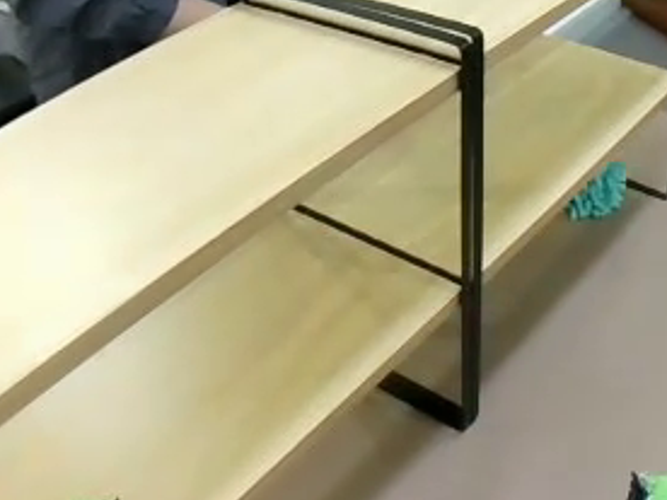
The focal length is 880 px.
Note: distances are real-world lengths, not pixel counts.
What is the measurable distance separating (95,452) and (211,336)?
0.398 ft

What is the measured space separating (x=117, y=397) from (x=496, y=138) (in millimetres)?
412

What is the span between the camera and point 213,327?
623 mm

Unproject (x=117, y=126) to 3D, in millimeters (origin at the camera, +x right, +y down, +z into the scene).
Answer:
(-124, -71, 491)

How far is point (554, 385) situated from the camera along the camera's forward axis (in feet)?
2.483

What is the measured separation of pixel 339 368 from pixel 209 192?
194 millimetres

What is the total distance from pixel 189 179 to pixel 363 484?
35.2cm

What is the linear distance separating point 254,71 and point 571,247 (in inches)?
19.25

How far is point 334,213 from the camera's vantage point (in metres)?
0.714

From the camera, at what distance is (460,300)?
63.3cm

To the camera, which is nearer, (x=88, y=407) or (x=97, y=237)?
(x=97, y=237)

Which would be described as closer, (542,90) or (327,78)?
(327,78)

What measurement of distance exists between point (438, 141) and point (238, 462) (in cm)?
38.4

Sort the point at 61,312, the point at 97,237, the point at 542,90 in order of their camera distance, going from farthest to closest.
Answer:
the point at 542,90
the point at 97,237
the point at 61,312

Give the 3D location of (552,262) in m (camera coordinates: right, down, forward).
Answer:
(0.225, 0.012, 0.884)

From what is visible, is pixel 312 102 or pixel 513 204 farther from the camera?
pixel 513 204

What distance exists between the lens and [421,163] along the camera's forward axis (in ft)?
2.504

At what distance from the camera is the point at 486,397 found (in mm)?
754

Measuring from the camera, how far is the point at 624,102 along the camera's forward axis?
82.6 cm

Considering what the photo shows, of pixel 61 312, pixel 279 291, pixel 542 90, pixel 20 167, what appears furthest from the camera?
pixel 542 90

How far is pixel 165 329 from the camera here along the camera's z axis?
2.048ft

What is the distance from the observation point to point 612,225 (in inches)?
36.26

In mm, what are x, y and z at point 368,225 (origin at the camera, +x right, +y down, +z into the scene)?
(28, -19, 699)
